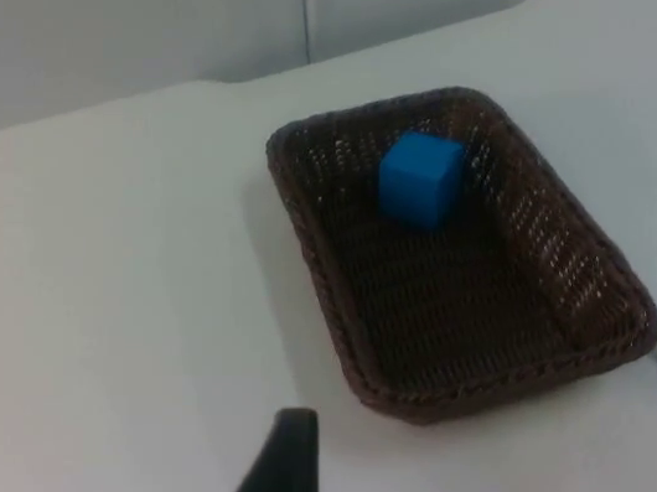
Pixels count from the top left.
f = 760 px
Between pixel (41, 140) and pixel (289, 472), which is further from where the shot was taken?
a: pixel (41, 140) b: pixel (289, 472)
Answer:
a
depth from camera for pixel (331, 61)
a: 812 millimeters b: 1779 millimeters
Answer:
a
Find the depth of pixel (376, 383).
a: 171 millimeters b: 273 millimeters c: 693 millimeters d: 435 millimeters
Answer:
d
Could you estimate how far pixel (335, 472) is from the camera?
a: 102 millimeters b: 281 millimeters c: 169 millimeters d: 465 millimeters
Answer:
d
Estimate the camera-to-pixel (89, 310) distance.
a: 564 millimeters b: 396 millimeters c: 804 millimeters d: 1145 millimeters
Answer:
a
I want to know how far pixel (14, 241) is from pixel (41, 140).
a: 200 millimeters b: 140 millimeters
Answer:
b
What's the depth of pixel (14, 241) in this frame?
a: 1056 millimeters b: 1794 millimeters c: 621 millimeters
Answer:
c
